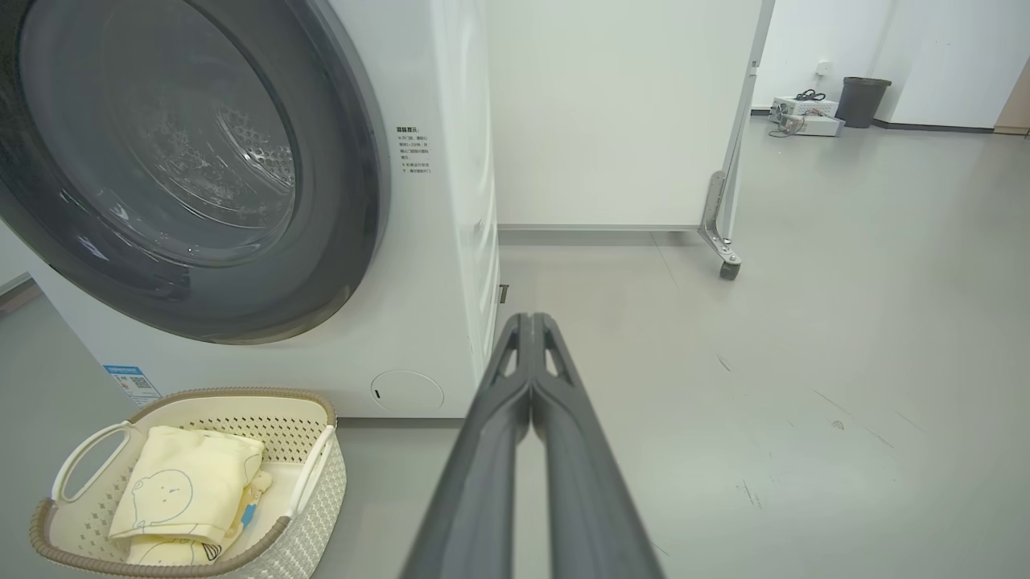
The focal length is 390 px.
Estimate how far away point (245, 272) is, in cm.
45.0
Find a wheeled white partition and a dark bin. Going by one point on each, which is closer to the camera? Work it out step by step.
Wheeled white partition: pixel (628, 112), depth ≈ 91.9 cm
Dark bin: pixel (865, 100), depth ≈ 222.2 cm
Depths: 91.9 < 222.2
Closer to the camera: wheeled white partition
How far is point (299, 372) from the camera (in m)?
0.568
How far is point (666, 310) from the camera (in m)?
0.905
